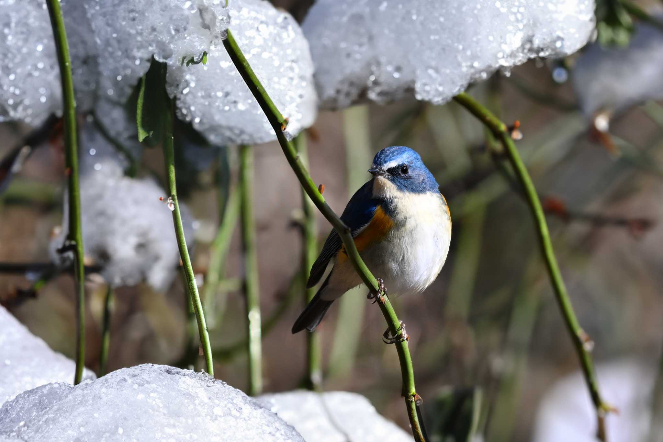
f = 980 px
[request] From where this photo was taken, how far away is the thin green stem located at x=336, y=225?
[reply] 45.5 cm.
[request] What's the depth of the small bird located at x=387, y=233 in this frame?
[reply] 60.2 cm.
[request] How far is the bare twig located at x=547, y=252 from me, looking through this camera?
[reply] 63.0 cm.
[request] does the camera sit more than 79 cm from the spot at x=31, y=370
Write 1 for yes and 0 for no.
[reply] 0
